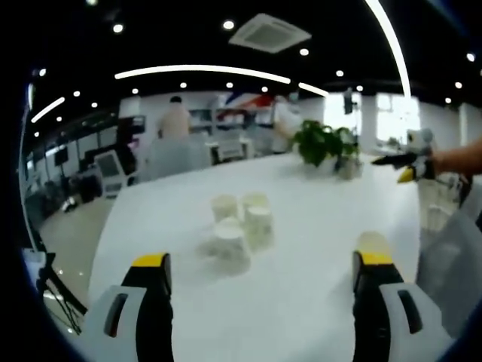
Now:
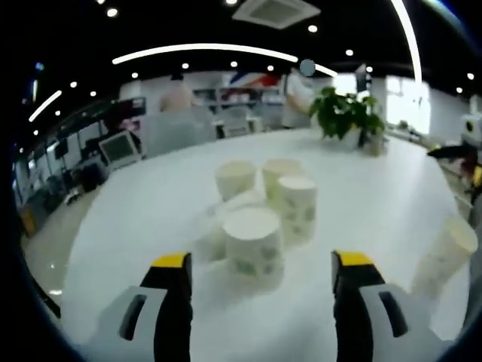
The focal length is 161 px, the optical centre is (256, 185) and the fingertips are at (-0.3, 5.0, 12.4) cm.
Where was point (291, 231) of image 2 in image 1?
[256, 241]
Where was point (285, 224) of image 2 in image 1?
[250, 237]
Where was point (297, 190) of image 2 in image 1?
[258, 215]
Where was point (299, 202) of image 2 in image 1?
[259, 223]
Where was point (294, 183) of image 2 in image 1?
[257, 211]
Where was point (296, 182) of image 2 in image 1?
[258, 210]
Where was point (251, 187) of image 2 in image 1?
[235, 212]
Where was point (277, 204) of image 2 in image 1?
[248, 223]
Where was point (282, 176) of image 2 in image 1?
[251, 206]
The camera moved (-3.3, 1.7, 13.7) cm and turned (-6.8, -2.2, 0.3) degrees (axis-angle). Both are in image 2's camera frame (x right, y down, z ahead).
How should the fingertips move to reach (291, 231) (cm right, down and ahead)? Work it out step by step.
In image 1: (256, 241)
Lens distortion: small
Without the rotation = (256, 241) rotated by (6.8, 2.2, -0.3) degrees = (262, 220)
Disparity in x = 262 − 291 = -29 px
Pixels from centre = 262 − 256 = 6 px
Depth = (focal length × move right − pixels from centre × move ahead) / disparity = (161 × (-3.3) − 6 × 13.7) / (-29) = (-531.3 − 82.2) / (-29) = -613.5 / (-29) = 21.2 cm
Right of the camera ≈ 4.8 cm
Down from the camera ≈ 6.3 cm
From the fingertips = (right, down, depth) − fingertips = (4.8, 6.3, 21.2) − (-0.3, 5.0, 12.4) = (5.1, 1.3, 8.8) cm
Between the fingers? no
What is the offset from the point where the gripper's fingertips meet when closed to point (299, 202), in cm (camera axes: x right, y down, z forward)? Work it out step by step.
In image 1: (259, 223)
Lens distortion: small
Without the rotation = (259, 223) rotated by (6.8, 2.2, -0.3) degrees = (265, 203)
Disparity in x = 265 − 299 = -34 px
Pixels from centre = 265 − 256 = 9 px
Depth = (focal length × move right − pixels from centre × move ahead) / disparity = (161 × (-3.3) − 9 × 13.7) / (-34) = (-531.3 − 123.3) / (-34) = -654.6 / (-34) = 19.3 cm
Right of the camera = (x − centre x) × depth / focal length = (299 − 256) × 19.3 / 161 = 5.2 cm
Down from the camera = (y − centre y) × depth / focal length = (202 − 185) × 19.3 / 161 = 2.0 cm
From the fingertips = (right, down, depth) − fingertips = (5.2, 2.0, 19.3) − (-0.3, 5.0, 12.4) = (5.5, -3.0, 6.9) cm
Between the fingers? no
